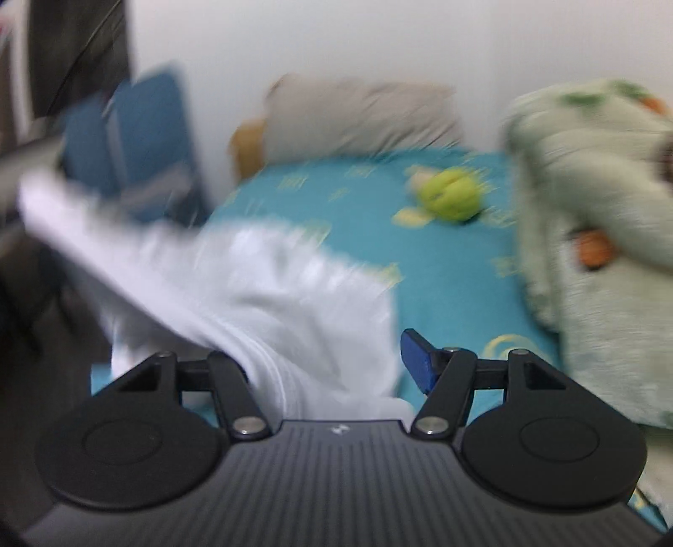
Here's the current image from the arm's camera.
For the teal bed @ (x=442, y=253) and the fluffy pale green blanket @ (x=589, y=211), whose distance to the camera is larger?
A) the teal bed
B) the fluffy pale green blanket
A
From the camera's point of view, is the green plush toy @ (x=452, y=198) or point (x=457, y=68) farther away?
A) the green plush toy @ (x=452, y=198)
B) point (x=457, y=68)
B
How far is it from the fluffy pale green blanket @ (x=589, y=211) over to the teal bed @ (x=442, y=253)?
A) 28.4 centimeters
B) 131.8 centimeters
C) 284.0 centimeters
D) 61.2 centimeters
A
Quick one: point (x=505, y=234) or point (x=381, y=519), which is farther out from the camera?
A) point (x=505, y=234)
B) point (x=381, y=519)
A
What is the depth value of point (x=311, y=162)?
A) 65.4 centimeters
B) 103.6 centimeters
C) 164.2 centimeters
B
